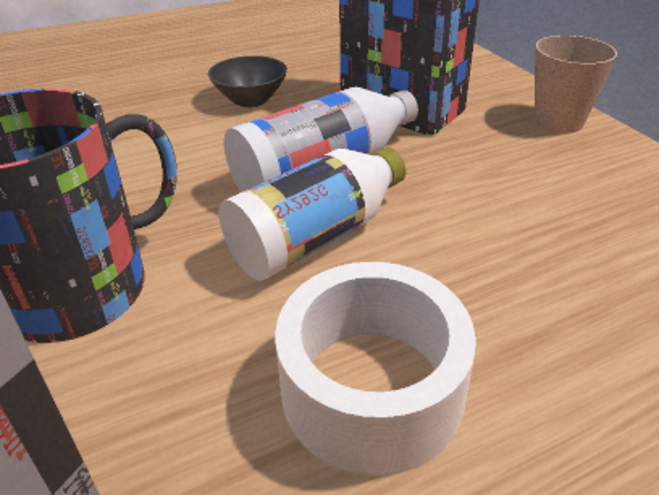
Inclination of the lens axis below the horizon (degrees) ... 40
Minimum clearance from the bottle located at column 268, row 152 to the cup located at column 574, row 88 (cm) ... 12.1
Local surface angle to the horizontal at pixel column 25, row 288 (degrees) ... 89
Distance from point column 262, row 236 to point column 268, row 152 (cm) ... 9.1
